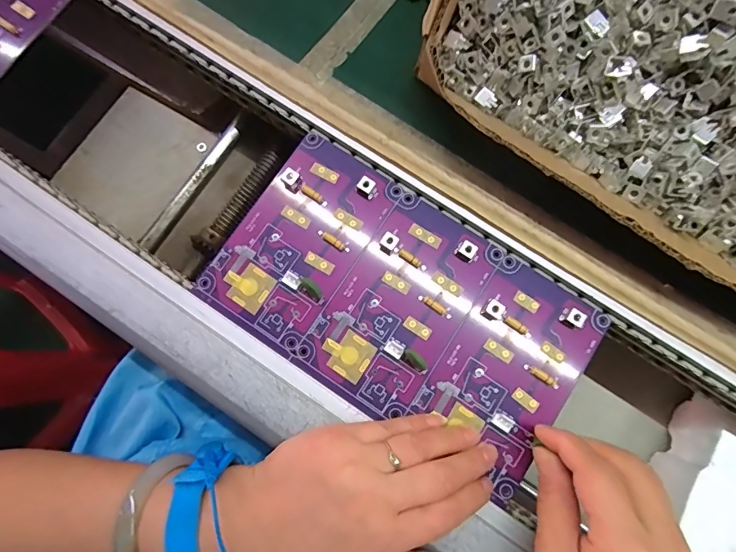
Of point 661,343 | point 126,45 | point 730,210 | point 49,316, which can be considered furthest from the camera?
point 49,316

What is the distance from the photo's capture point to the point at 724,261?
255 millimetres

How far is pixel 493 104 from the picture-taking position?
28.0 cm

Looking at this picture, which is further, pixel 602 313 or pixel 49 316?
pixel 49 316

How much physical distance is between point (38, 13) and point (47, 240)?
202mm

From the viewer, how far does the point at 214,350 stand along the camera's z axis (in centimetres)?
28.2

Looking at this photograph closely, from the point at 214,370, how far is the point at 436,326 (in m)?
0.148

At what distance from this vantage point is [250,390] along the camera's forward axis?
0.275 metres

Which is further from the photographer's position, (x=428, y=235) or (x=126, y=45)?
(x=126, y=45)

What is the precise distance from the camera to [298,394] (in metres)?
0.274

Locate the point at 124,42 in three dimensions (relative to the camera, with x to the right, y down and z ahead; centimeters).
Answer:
(-23.4, -22.5, 41.6)

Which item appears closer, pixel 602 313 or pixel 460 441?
pixel 460 441

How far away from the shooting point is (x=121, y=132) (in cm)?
44.3

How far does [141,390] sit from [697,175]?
19.84 inches

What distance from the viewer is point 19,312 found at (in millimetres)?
1174

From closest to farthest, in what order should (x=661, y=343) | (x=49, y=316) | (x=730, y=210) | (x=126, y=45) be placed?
(x=730, y=210) → (x=661, y=343) → (x=126, y=45) → (x=49, y=316)

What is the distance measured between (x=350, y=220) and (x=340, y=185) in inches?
1.08

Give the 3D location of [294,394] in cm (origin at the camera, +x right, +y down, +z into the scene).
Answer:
(-4.7, 7.5, 27.5)

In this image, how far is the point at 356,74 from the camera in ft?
1.043

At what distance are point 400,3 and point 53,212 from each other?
300 millimetres

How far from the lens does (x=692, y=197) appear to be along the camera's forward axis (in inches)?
10.22

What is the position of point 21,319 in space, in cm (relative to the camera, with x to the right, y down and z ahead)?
(-94.1, 11.7, 117.5)

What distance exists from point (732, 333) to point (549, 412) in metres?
0.127
